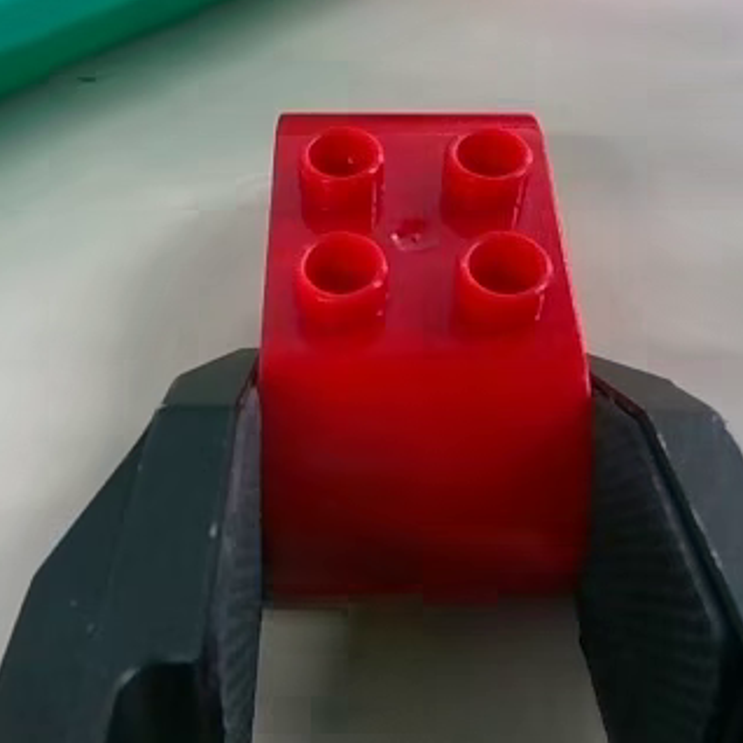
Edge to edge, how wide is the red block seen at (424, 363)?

3 cm

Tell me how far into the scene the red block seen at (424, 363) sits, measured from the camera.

9 cm

